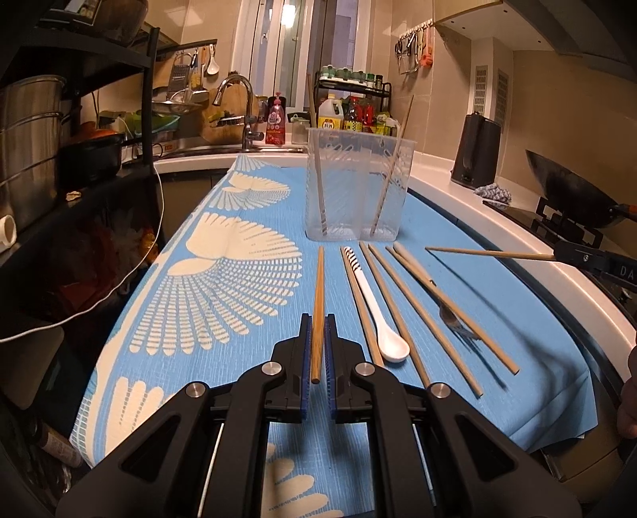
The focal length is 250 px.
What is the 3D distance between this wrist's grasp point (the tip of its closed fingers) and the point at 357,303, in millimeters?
106

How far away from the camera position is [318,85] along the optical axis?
101.1cm

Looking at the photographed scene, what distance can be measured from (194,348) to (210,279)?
0.090 metres

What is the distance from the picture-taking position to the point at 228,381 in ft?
0.481

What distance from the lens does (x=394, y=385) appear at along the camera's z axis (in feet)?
0.220

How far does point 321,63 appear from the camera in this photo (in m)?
1.092

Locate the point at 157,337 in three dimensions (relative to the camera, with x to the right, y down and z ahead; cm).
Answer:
(-13.0, 6.3, 15.9)

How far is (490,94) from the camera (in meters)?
0.654

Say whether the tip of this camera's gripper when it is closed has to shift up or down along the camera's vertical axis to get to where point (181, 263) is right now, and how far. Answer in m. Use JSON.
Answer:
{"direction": "up", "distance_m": 0.031}

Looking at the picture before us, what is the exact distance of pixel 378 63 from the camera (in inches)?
41.24

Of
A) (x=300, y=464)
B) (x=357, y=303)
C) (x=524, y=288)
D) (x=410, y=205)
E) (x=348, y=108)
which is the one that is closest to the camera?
(x=300, y=464)

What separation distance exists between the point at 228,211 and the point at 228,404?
373mm

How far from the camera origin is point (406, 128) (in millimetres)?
994

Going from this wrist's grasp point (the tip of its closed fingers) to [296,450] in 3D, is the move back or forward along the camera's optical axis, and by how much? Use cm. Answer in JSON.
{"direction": "back", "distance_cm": 2.2}

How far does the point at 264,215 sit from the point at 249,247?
0.113 meters

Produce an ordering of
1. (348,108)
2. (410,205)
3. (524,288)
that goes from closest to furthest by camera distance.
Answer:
(524,288) → (410,205) → (348,108)

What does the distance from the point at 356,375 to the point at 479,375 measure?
0.159 meters

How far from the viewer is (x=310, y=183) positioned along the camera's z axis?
12.29 inches

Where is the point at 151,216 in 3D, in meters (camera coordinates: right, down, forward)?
(-0.586, -0.150, 0.703)

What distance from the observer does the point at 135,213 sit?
2.267 feet

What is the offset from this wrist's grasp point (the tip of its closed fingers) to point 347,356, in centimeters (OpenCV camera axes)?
(1.1, 0.2, -4.2)

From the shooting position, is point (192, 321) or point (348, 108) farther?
point (348, 108)

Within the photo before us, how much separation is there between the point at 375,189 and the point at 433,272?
13.8 centimetres

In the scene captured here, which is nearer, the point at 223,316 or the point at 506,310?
the point at 223,316

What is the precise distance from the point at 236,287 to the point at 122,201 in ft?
2.545

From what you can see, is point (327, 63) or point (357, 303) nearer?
point (357, 303)

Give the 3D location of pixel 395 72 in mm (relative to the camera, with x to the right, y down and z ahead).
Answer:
(409, -1005, 986)
